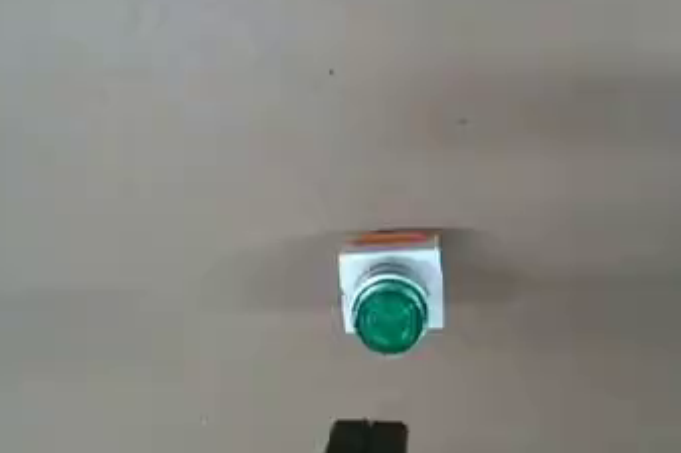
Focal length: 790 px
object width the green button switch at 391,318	2.4 cm
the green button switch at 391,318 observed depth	26.0 cm
